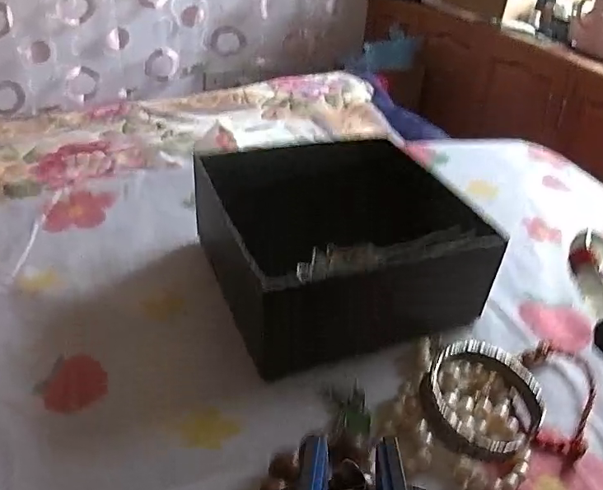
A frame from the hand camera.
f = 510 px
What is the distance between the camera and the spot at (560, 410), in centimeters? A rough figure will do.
21 cm
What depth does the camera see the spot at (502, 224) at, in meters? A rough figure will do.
0.36 m
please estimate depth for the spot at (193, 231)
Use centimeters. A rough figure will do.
32 cm
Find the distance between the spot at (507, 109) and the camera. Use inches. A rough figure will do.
62 in
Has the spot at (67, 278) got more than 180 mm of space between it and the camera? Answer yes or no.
Yes
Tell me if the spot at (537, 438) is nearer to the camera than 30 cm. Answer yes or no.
Yes
